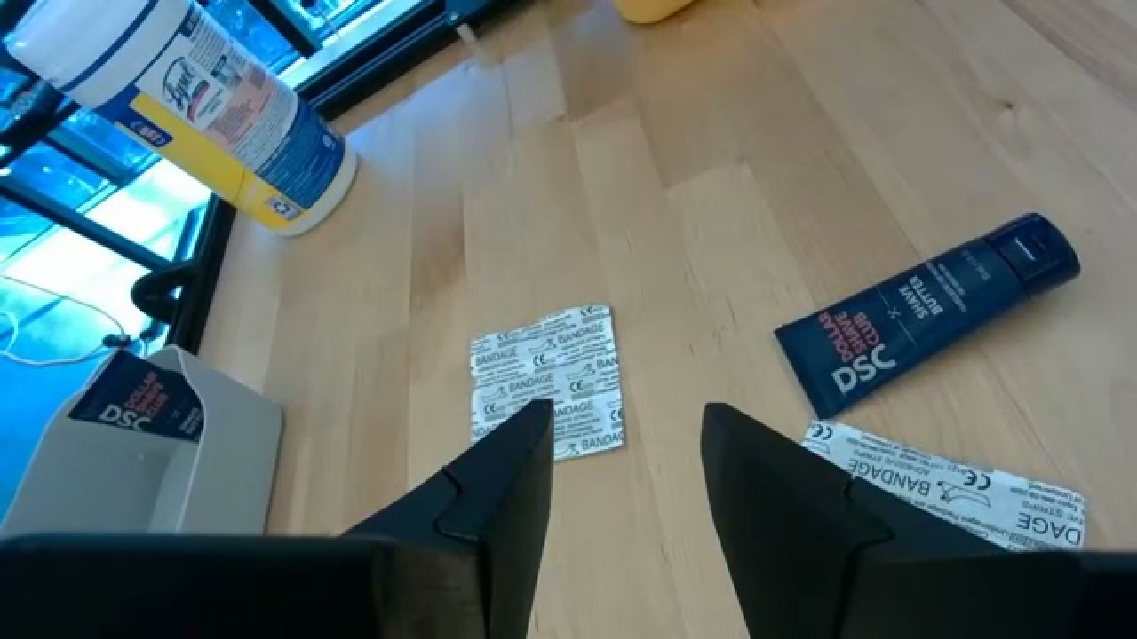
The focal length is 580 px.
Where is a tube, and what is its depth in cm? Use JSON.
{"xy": [862, 339], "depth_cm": 23.1}
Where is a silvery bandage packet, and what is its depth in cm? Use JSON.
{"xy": [551, 361], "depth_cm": 31.4}
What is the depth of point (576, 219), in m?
0.357
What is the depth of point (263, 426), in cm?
38.3
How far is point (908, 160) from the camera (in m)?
0.270
